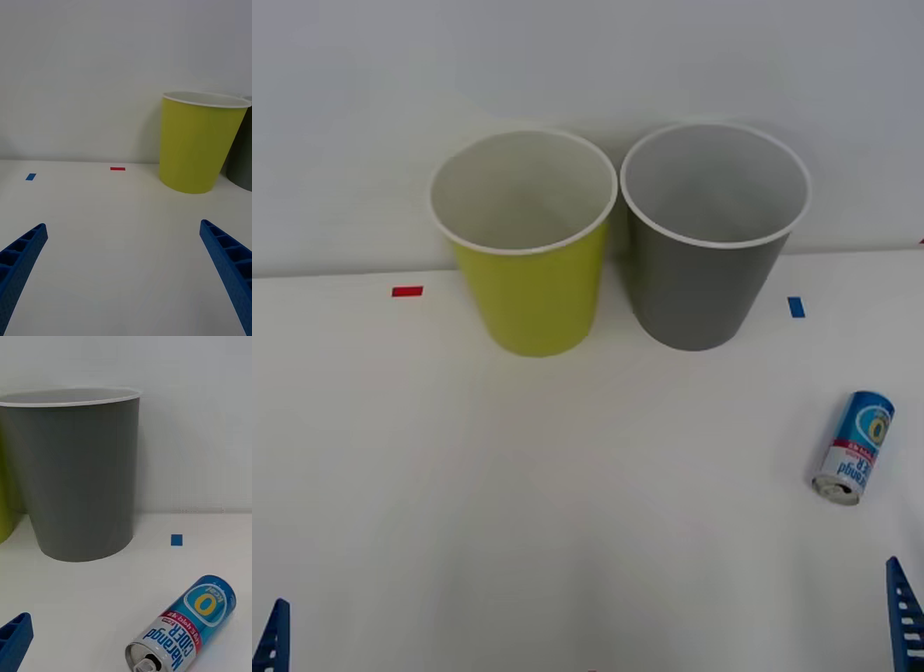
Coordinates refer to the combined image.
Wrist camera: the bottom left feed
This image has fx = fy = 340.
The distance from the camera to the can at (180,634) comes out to 0.298 m.
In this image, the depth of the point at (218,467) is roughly 0.610 m.
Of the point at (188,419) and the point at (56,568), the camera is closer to the point at (56,568).
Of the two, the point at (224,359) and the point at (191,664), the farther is the point at (224,359).
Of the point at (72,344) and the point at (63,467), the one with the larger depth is the point at (72,344).
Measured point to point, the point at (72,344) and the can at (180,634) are 0.470 m apart.
